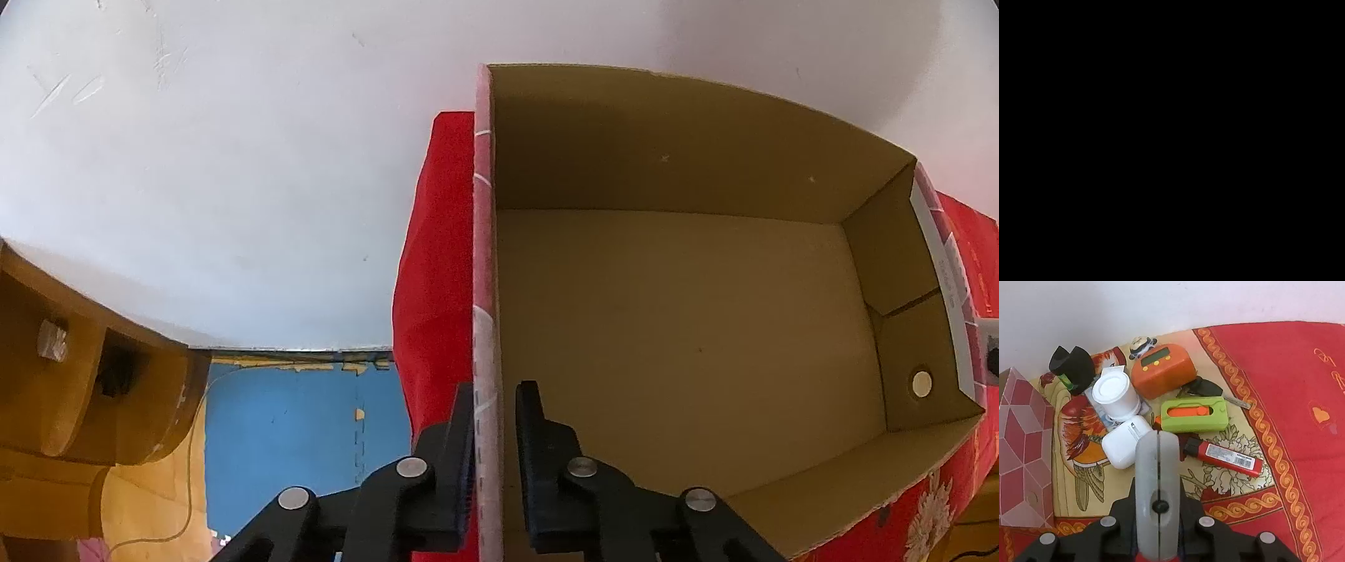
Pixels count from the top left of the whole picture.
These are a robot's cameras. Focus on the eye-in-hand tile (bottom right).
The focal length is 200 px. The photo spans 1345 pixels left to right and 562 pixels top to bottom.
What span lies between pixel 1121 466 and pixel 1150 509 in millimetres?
148

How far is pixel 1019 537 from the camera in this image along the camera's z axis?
0.18 metres

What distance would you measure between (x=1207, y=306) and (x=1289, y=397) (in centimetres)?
17.5

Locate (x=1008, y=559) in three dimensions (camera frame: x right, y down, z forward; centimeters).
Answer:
(-22.7, 19.4, 16.2)

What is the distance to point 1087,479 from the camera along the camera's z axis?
217 mm

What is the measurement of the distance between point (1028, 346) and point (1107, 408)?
183 millimetres

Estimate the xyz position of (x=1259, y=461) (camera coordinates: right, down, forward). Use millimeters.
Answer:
(91, 41, 196)

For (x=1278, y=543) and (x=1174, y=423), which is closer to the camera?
(x=1278, y=543)

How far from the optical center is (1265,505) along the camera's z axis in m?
0.18

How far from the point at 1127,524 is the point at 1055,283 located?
0.27 metres

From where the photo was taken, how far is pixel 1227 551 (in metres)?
0.06

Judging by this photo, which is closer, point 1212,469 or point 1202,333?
point 1212,469

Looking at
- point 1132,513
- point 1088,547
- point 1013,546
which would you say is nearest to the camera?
point 1088,547

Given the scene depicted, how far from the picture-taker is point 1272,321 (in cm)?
30.6

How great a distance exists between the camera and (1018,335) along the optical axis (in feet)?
0.71

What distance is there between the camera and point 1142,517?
70mm

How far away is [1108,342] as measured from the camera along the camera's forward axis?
0.29m
